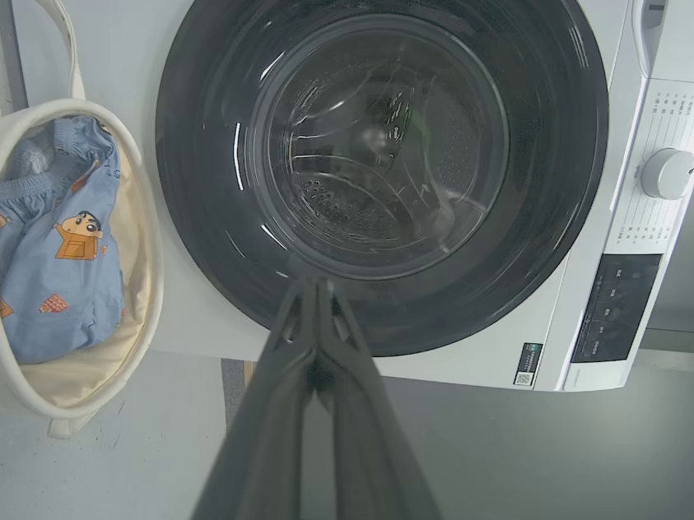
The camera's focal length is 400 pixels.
Report the depth value at the control dial at (667, 173). Measure in m. The z-distance from the camera to the control dial at (667, 173) is 0.475 metres.
Can you tell how far the surface at (611, 223) is from the camera? Measure in m. The range from the camera to the surface at (611, 223) is 0.512 metres.
How far away from the viewer does the surface at (165, 399) sit? Measure in m. Judging by eye, the surface at (165, 399) is 1.076 metres from the camera.
dist the surface at (48, 309) to the control dial at (667, 173)? Measure in m. Measured point to point, the surface at (48, 309) and the control dial at (667, 173) are 0.706 metres apart.
Distance from the surface at (611, 223) to the surface at (165, 399)? Measure in m. In the real scene, the surface at (165, 399) and the surface at (611, 223) are separated by 1.100 metres, point to point.
Guess how far the surface at (48, 309) is from the lens. Measure in m. The camera sees the surface at (48, 309) at a depth of 0.394 metres.
What's the depth to the surface at (216, 155)? Measure in m. Measured from the camera, the surface at (216, 155) is 0.503 metres away.
How much distance separates the camera from the surface at (437, 353)? Measure in m. The estimated depth of the surface at (437, 353) from the camera is 0.588 metres.
